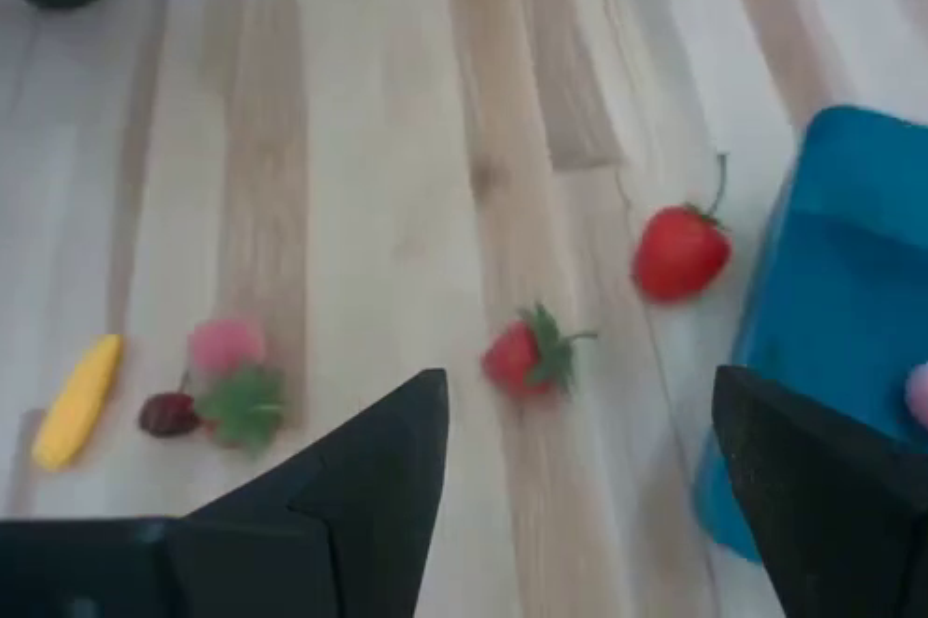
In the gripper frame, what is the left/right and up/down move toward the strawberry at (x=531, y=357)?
8 millimetres left, then 62 millimetres down
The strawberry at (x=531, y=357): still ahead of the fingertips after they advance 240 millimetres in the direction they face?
no
